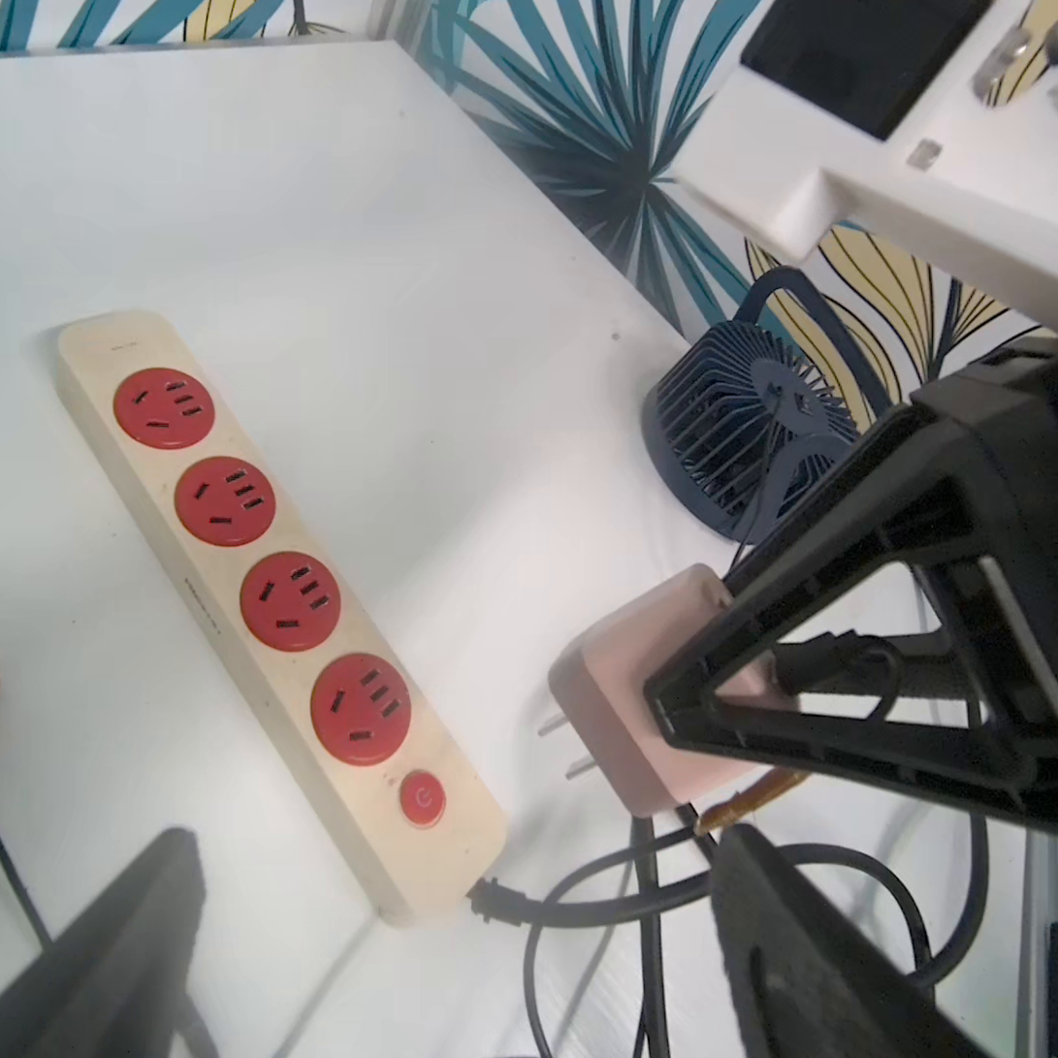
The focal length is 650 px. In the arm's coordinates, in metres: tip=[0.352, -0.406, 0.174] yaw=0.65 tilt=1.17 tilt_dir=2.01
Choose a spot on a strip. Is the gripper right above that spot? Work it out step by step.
Strip: pixel (274, 597)
Where the gripper would land: (244, 940)
Error right in the picture ≈ -0.012 m (measured in the arm's xy plane; from this camera angle, the point appears right of the landing spot)
Error up in the picture ≈ 0.096 m
Picture right, in the arm's axes = (cos(yaw), sin(yaw)) = (cos(0.65), sin(0.65)) = (0.796, 0.605)
Picture up, in the arm's axes = (-sin(yaw), cos(yaw)) = (-0.605, 0.796)
Move = error right × picture right + error up × picture up = -0.012 × (0.796, 0.605) + 0.096 × (-0.605, 0.796) = (-0.068, 0.069) m
New position = tip + move = (0.352, -0.406) + (-0.068, 0.069) = (0.284, -0.337) m
Distance to move = √((-0.068)² + 0.069²) = 0.097 m
Lined up (within 0.02 m)? 0.097 ≥ 0.02, so no
